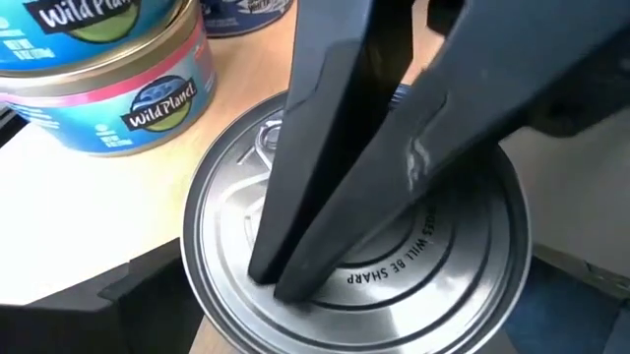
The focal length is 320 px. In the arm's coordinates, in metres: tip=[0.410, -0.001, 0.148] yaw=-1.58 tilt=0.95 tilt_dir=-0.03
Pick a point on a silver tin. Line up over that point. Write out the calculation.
Silver tin: pixel (364, 256)
Where the gripper would land: (347, 235)
Offset right in the picture ≈ 0.000 m
Offset up in the picture ≈ -0.018 m
Picture right, in the arm's axes = (cos(yaw), sin(yaw)) = (cos(-1.58), sin(-1.58)) = (-0.009, -1.000)
Picture up, in the arm's axes = (-sin(yaw), cos(yaw)) = (1.000, -0.009)
Move = offset right × picture right + offset up × picture up = 0.000 × (-0.009, -1.000) + (-0.018) × (1.000, -0.009) = (-0.018, 0.000) m
New position = tip + move = (0.410, -0.001) + (-0.018, 0.000) = (0.392, -0.001) m
Length of the move = √((-0.018)² + 0.000²) = 0.018 m
Lined up before the move (within 0.02 m)? 0.018 < 0.02, so yes
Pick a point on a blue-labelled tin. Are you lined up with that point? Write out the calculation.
Blue-labelled tin: pixel (108, 79)
Where the gripper would land: (347, 235)
Offset right in the picture ≈ -0.079 m
Offset up in the picture ≈ 0.041 m
Picture right, in the arm's axes = (cos(yaw), sin(yaw)) = (cos(-1.58), sin(-1.58)) = (-0.009, -1.000)
Picture up, in the arm's axes = (-sin(yaw), cos(yaw)) = (1.000, -0.009)
Move = offset right × picture right + offset up × picture up = -0.079 × (-0.009, -1.000) + 0.041 × (1.000, -0.009) = (0.042, 0.079) m
New position = tip + move = (0.410, -0.001) + (0.042, 0.079) = (0.452, 0.078) m
Length of the move = √(0.042² + 0.079²) = 0.089 m
Lined up (within 0.02 m)? 0.089 ≥ 0.02, so no
